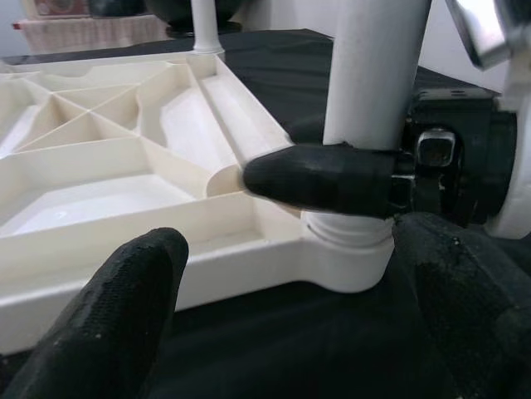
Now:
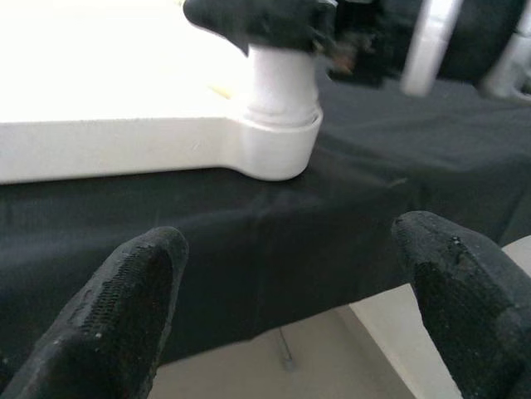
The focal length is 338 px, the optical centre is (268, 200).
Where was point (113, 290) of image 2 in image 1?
on the gripper
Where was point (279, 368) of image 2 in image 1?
out of view
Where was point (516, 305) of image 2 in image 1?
on the gripper
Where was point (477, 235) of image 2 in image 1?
on the gripper
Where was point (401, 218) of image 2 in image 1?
on the gripper
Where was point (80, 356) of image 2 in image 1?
on the gripper
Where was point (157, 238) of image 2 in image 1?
on the gripper
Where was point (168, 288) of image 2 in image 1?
on the gripper
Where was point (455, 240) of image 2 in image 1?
on the gripper
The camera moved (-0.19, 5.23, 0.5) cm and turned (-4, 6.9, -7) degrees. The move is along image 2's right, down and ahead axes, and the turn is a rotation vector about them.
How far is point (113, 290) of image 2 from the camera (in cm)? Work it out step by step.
Match in image 1: it moves with the camera, so can't triangulate
Estimated depth: about 6.6 cm
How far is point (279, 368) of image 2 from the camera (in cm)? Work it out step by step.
Match in image 1: out of view, so can't triangulate
Estimated depth: about 78.1 cm
